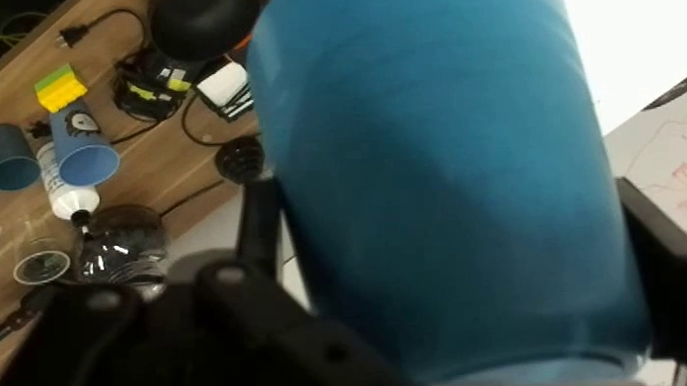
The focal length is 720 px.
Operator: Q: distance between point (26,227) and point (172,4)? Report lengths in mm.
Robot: 439 millimeters
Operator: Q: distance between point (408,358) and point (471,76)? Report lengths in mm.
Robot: 53 millimeters
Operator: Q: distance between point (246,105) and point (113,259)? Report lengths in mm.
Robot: 343 millimeters
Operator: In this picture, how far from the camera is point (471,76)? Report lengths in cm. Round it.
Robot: 14 centimeters
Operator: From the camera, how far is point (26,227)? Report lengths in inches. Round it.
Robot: 43 inches
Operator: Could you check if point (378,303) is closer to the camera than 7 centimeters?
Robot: no
